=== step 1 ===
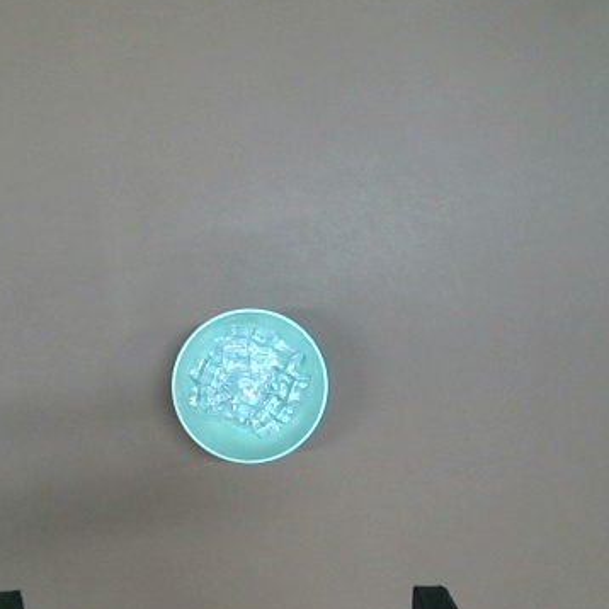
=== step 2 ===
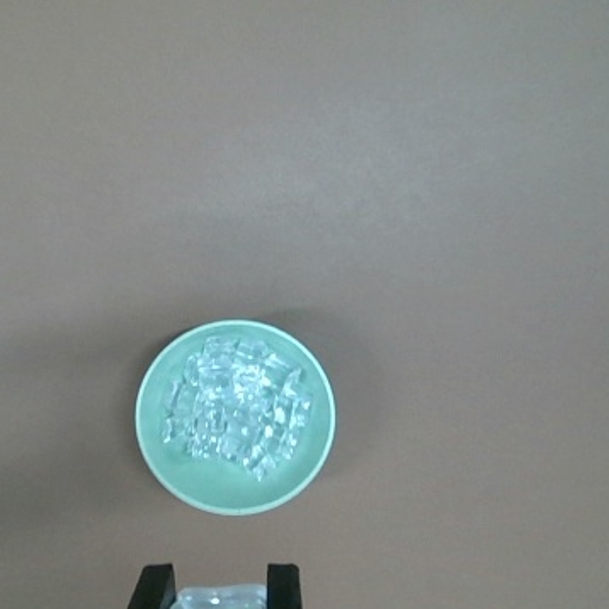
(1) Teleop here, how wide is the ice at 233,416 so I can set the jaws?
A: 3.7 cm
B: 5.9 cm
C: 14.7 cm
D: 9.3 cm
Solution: D
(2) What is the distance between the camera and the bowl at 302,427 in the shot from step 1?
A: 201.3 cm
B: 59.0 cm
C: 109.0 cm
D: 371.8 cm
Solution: B
